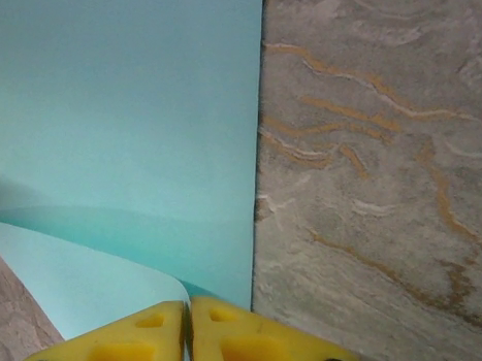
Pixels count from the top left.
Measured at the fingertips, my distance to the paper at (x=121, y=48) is 8.3 centimetres.
